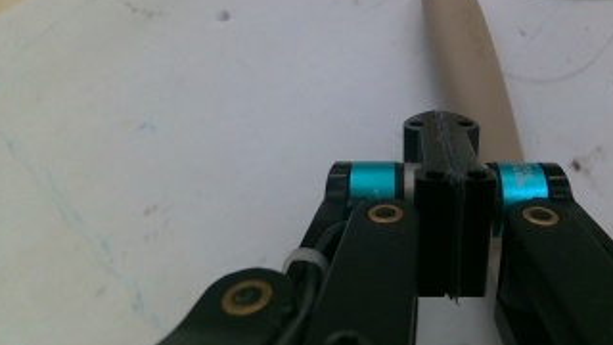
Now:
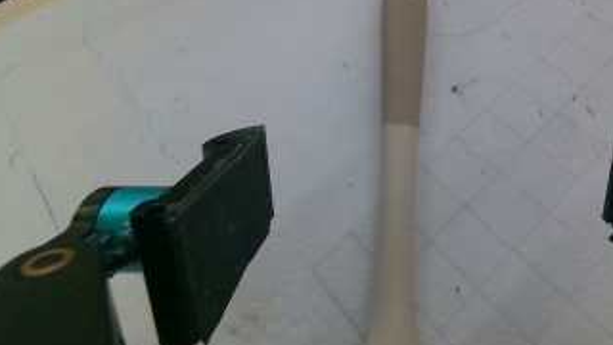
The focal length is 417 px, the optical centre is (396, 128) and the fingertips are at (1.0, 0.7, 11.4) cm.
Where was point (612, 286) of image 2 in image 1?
out of view
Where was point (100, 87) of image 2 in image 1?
[17, 198]
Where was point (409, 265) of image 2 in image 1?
out of view
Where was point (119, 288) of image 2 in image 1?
out of view
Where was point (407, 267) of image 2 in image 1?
out of view
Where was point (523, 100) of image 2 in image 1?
out of view
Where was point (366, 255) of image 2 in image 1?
out of view
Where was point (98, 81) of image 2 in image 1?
[13, 188]
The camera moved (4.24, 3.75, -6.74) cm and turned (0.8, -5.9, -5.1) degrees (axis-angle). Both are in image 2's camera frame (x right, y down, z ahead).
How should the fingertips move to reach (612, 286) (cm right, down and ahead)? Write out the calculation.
Match in image 1: out of view, so can't triangulate
Estimated depth ≈ 14.1 cm
Right of the camera = (x - centre x) * depth / focal length = (612 - 396) * 14.1 / 417 = 7.3 cm
Down from the camera = (y - centre y) * depth / focal length = (286 - 128) * 14.1 / 417 = 5.3 cm
Offset = (right, down, depth) - fingertips = (7.3, 5.3, 14.1) - (1.0, 0.7, 11.4) = (6.3, 4.6, 2.7) cm
Would the fingertips close on that exact spot? no
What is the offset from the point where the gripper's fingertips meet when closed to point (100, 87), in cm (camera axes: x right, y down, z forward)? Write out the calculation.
Match in image 1: (17, 198)
Lens distortion: small
With the camera's turn undone = (17, 198) rotated by (-0.8, 5.9, 5.1) degrees = (84, 169)
Disparity in y = 169 - 87 = 82 px
Pixels from centre = 169 - 128 = 41 px
Depth = (focal length * move down - pixels from centre * move ahead) / disparity = (417 * 3.75 - 41 * (-6.74)) / 82 = (1563.75 - (-276.34)) / 82 = 1840.09 / 82 = 22.4 cm
Right of the camera ≈ -16.1 cm
Down from the camera ≈ -2.2 cm
Offset = (right, down, depth) - fingertips = (-16.1, -2.2, 22.4) - (1.0, 0.7, 11.4) = (-17.1, -2.9, 11.0) cm
Would the fingertips close on that exact spot? no
